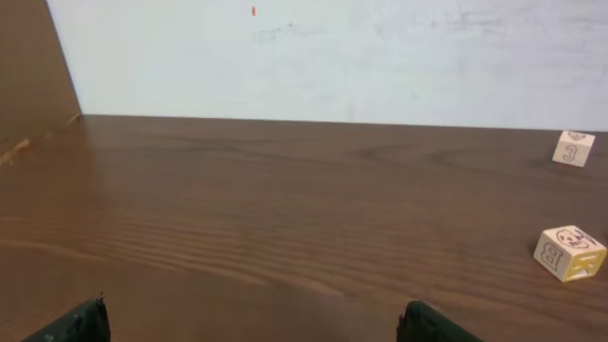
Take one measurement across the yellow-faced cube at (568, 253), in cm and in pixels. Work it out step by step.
Real size ≈ 4.0 cm
Edges: (555, 275), (583, 232)
Apparent size = sqrt((583 - 555)^2 + (275 - 232)^2) = 51 px
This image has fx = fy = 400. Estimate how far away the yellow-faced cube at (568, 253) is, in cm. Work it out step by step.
Depth = focal length * real size / apparent size = 400 * 4.0 / 51 = 31.4 cm
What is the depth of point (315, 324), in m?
0.296
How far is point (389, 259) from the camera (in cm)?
34.6
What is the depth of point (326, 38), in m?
0.555
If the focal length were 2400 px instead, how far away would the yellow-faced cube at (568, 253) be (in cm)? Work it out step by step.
Depth = focal length * real size / apparent size = 2400 * 4.0 / 51 = 188.2 cm
